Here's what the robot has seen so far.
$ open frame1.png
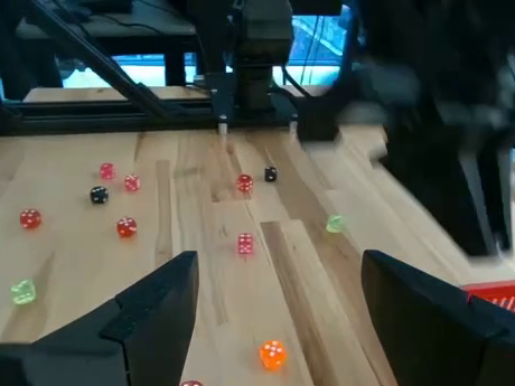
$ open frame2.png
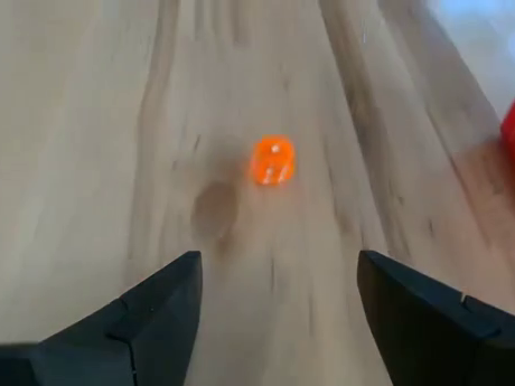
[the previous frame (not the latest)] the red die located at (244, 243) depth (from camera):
334 millimetres
